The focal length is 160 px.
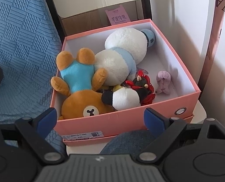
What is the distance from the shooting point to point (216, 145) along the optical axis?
6.3 centimetres

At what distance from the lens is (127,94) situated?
339 millimetres

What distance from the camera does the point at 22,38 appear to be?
0.45 m

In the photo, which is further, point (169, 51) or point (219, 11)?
point (169, 51)

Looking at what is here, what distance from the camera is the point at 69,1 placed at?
444 mm

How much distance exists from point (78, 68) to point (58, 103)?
0.299 feet

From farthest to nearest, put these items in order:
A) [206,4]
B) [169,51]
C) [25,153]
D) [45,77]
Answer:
[45,77], [169,51], [206,4], [25,153]

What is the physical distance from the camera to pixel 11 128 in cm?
7.8

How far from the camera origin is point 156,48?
0.50m

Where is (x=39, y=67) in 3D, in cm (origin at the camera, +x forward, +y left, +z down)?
(53.6, 25.8, -8.2)

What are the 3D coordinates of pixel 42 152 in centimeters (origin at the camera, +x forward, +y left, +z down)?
(6.1, 2.9, 2.7)

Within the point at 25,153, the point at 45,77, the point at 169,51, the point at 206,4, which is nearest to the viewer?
the point at 25,153

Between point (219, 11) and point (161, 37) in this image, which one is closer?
point (219, 11)

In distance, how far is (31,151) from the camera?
0.06m

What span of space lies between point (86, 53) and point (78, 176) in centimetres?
33.7

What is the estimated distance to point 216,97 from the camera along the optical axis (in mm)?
381

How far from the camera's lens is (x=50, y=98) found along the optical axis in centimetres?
49.3

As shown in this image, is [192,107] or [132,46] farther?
[132,46]

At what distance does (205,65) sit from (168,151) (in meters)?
0.43

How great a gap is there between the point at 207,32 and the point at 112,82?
0.884 feet

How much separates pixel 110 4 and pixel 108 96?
0.31 meters

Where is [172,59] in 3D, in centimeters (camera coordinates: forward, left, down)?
(38.5, -15.2, -7.6)

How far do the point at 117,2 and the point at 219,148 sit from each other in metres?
0.52
